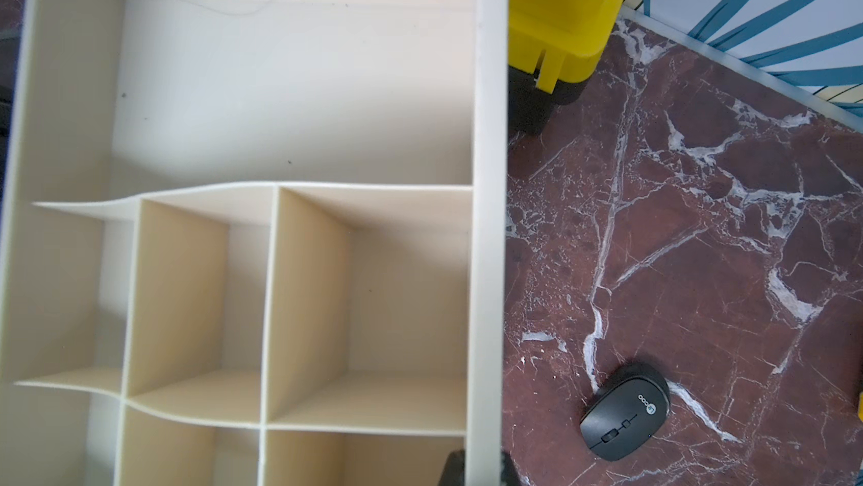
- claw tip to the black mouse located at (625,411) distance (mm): 291
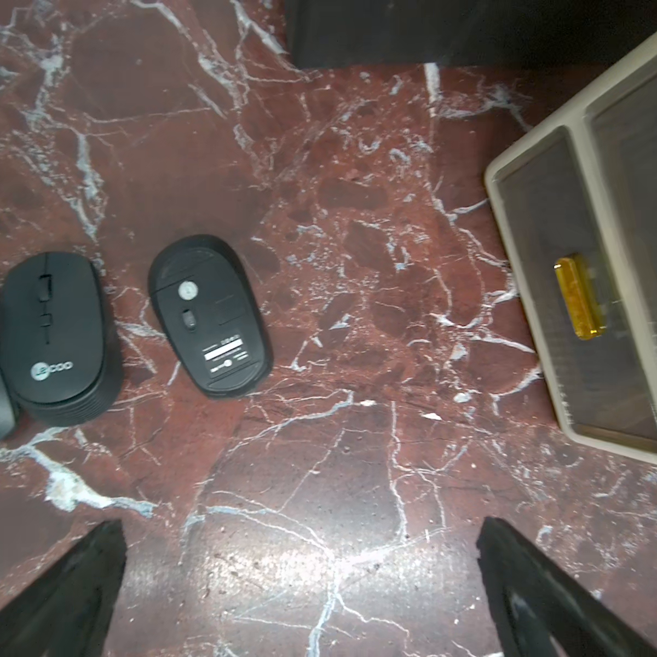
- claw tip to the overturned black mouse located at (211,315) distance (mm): 150
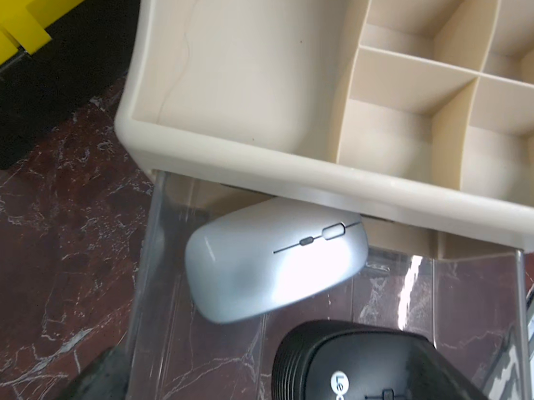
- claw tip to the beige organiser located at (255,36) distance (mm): 143
